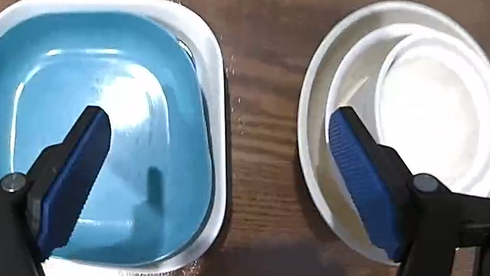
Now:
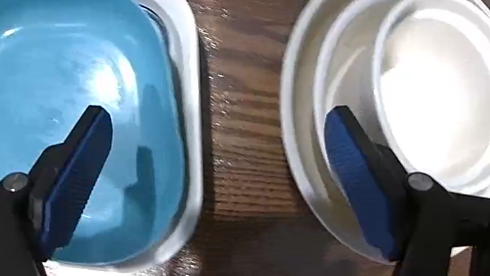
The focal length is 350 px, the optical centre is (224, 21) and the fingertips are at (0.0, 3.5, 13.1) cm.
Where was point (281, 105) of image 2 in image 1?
[298, 130]
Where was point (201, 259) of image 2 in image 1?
[218, 263]
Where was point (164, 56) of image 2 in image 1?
[196, 83]
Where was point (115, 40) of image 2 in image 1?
[147, 66]
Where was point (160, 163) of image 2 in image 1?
[188, 177]
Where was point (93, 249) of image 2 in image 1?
[117, 251]
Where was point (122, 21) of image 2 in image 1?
[154, 50]
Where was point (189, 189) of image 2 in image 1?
[214, 200]
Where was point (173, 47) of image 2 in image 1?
[200, 74]
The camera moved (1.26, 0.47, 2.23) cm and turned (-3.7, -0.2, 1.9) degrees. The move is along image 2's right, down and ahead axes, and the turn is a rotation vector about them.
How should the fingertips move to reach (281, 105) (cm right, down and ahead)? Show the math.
Same point in image 1: (298, 130)
Lens distortion: too large to triangulate
Depth by eye: about 12.2 cm
Right of the camera = (x - centre x) * depth / focal length = (281 - 224) * 12.2 / 350 = 2.0 cm
Down from the camera = (y - centre y) * depth / focal length = (105 - 21) * 12.2 / 350 = 2.9 cm
Offset = (right, down, depth) - fingertips = (2.0, 2.9, 12.2) - (0.0, 3.5, 13.1) = (2.0, -0.6, -0.9) cm
Between the fingers? maybe
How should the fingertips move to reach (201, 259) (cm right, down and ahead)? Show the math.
Same point in image 1: (218, 263)
Lens distortion: too large to triangulate
Depth by eye: about 14.0 cm
Right of the camera: about -1.1 cm
Down from the camera: about 11.5 cm
Offset = (right, down, depth) - fingertips = (-1.1, 11.5, 14.0) - (0.0, 3.5, 13.1) = (-1.1, 8.0, 0.9) cm
Between the fingers? no
